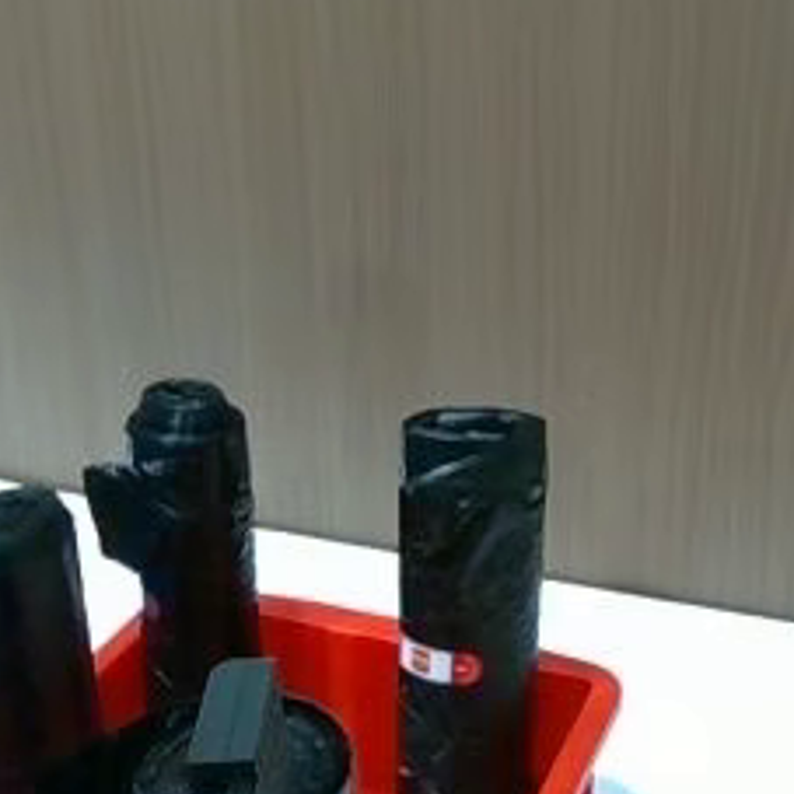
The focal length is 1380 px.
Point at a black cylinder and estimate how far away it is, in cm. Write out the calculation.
Position in the image: (473, 487)
Opposite edges: (405, 660), (534, 661)
Span in the image = √((534 − 405)² + (661 − 660)²) = 129 px
Actual span ≈ 4.1 cm
Distance from the camera = focal length × actual span / span in the image = 1380 × 4.1 / 129 = 43.9 cm
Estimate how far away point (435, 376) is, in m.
0.643
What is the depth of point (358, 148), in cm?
62.0
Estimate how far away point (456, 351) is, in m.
0.636
